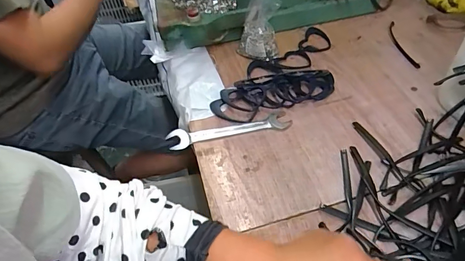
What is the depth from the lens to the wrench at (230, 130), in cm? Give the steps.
Opposite edges: (165, 138), (284, 114)
True size across the view ≈ 17.8 cm
Apparent size = √((284 − 165)² + (138 − 114)²) = 121 px
Focal length ≈ 350 px
Depth = focal length × true size / apparent size = 350 × 17.8 / 121 = 51.5 cm
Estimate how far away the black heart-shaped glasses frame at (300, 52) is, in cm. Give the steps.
Opposite edges: (247, 78), (324, 33)
True size across the view ≈ 15.6 cm
Apparent size = √((324 − 247)² + (78 − 33)²) = 89 px
Depth = focal length × true size / apparent size = 350 × 15.6 / 89 = 61.3 cm
